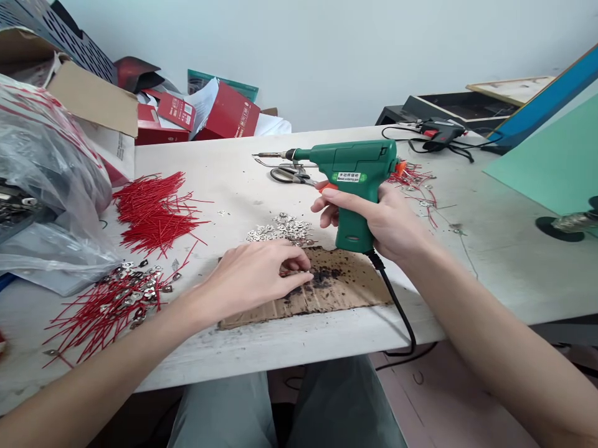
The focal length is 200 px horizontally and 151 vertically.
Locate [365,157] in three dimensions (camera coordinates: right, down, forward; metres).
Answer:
(0.063, -0.087, 0.210)

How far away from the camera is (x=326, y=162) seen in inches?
9.10

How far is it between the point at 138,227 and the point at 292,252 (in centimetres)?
25.3

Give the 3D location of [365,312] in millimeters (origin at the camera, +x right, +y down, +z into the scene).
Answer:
(77, 140, 251)

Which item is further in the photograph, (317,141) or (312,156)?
(317,141)

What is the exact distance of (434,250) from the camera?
7.98 inches

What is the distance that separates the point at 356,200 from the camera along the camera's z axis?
0.670 ft

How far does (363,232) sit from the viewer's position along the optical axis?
23.2 centimetres

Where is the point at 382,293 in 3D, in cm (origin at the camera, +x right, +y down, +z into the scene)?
(10.1, 11.4, 26.5)

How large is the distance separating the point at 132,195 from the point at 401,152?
57.8 centimetres

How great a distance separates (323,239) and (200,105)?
106.8 cm

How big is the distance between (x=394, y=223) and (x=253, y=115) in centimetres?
105.8

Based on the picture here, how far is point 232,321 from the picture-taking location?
21.8 cm

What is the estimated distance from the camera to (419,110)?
879 millimetres

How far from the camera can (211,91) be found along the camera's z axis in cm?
81.7

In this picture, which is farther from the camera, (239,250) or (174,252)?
(174,252)

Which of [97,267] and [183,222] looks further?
[183,222]

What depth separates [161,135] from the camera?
739 mm

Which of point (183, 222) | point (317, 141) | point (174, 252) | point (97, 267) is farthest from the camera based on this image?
point (317, 141)

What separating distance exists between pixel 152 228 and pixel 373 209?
0.309 metres

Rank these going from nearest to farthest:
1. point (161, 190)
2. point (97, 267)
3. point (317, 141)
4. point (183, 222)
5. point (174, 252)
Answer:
point (97, 267) < point (174, 252) < point (183, 222) < point (161, 190) < point (317, 141)

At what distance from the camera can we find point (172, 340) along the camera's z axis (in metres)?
0.149

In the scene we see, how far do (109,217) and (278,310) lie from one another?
0.340 meters
